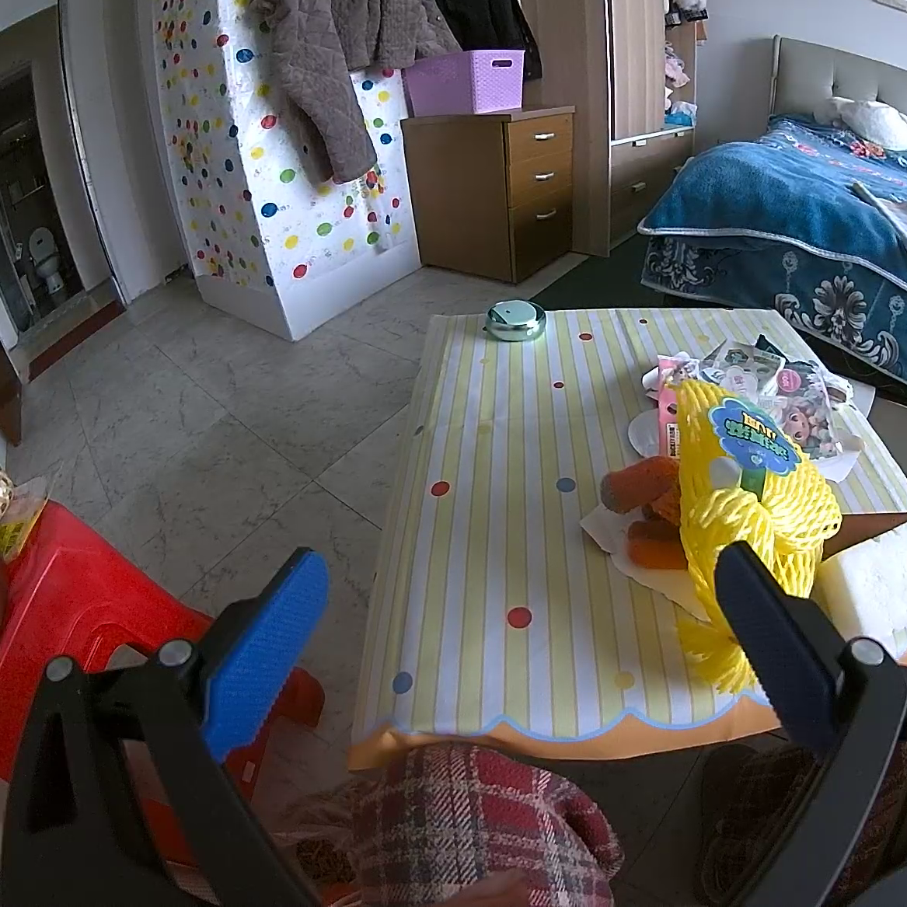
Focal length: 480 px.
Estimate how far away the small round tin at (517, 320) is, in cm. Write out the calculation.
True size: about 6.6 cm
Edge pixels: (486, 320), (545, 320)
Apparent size = 545 - 486 = 59 px
Depth = focal length * true size / apparent size = 480 * 6.6 / 59 = 53.7 cm
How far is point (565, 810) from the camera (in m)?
0.221
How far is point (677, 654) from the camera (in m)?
0.254
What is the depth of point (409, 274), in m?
1.713
